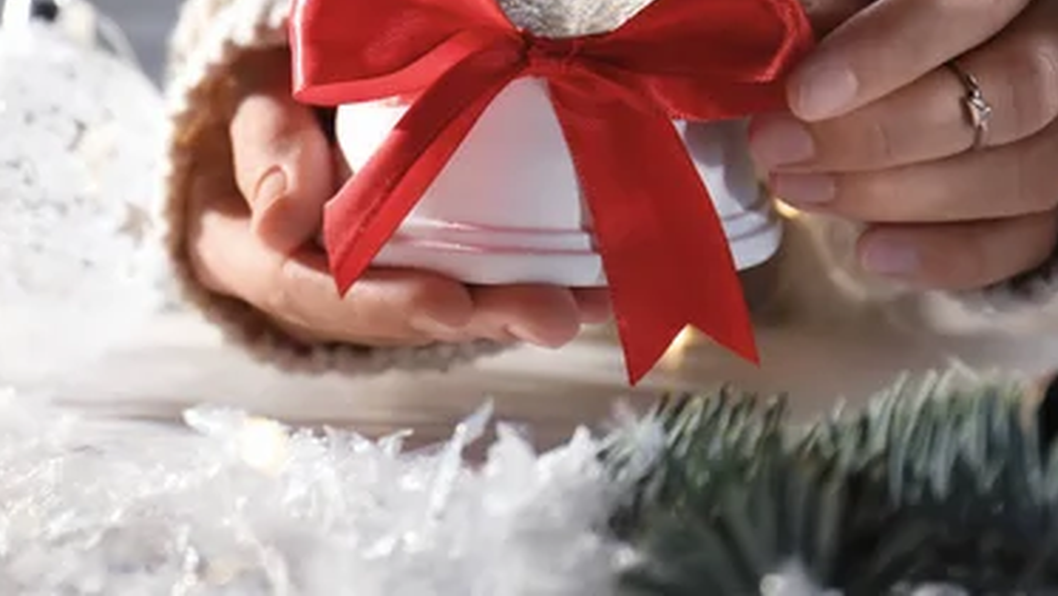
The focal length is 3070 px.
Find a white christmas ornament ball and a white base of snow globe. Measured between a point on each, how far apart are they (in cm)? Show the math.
White christmas ornament ball: at (7, 197), depth: about 74.8 cm
White base of snow globe: at (543, 194), depth: about 61.9 cm
Offset in the image plane: about 12.0 cm
Depth offset = 74.8 - 61.9 = 12.9 cm
Straight-line distance = sqrt(offset in the image plane^2 + depth offset^2) = sqrt(12.0^2 + 12.9^2) = 17.6 cm
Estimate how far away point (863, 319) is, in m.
0.793
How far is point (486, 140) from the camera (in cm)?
62.1
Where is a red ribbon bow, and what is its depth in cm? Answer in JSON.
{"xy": [591, 100], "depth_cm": 61.3}
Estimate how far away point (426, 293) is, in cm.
62.3
